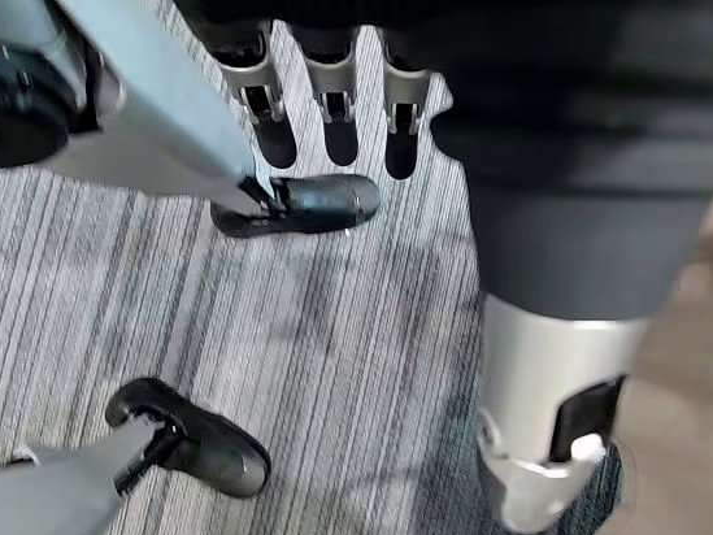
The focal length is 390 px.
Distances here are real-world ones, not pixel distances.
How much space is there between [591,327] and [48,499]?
350 millimetres

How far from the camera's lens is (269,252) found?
518mm

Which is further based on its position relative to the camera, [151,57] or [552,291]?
[151,57]

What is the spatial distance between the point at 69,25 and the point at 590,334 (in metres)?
0.192

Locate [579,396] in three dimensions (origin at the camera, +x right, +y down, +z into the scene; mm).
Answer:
(38, 22, 64)

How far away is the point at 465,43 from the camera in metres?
0.054

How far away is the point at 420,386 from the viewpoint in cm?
50.2

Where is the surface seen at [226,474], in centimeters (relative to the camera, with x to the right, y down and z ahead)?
(-15.5, 24.9, 47.2)

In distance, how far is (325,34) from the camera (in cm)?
13.2

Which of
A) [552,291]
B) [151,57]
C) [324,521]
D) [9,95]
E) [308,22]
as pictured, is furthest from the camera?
[324,521]

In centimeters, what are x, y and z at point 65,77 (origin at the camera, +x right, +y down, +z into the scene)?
(-10.9, -7.1, 15.6)

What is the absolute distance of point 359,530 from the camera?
0.494 m

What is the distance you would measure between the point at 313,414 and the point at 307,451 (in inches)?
1.86

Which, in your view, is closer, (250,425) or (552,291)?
(552,291)

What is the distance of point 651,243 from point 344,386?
1.580ft

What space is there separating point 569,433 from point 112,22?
0.704 ft

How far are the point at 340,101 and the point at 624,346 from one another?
14.4cm

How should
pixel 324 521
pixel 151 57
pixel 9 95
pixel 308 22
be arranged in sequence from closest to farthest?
pixel 308 22 < pixel 9 95 < pixel 151 57 < pixel 324 521

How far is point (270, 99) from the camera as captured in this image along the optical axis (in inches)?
5.94

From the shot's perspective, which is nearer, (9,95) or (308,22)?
(308,22)

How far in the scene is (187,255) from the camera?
1.717 feet

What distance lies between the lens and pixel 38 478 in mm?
275

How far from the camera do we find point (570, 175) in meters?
0.052
